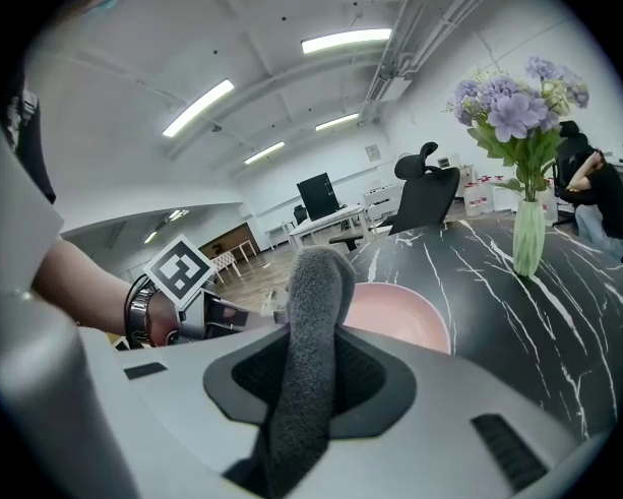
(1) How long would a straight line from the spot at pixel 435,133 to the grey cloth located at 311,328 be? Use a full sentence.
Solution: The distance separating the spot at pixel 435,133 and the grey cloth located at 311,328 is roughly 4.28 m.
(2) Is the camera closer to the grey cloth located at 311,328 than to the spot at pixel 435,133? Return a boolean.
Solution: true
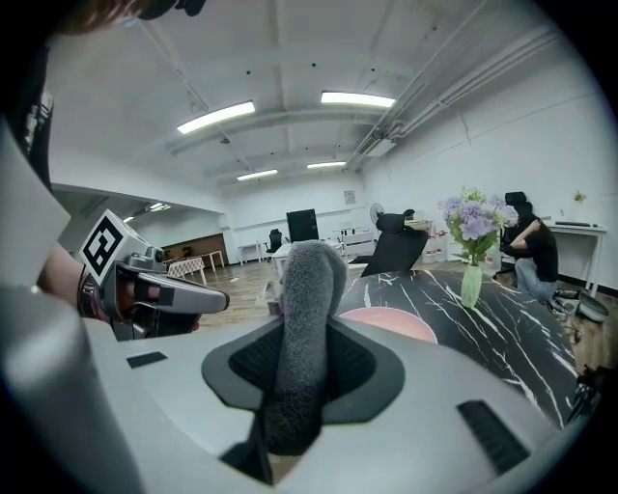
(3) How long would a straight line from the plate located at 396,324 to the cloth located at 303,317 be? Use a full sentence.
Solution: The distance separating the plate located at 396,324 and the cloth located at 303,317 is roughly 0.36 m.
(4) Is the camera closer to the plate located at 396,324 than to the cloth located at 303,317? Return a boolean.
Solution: false
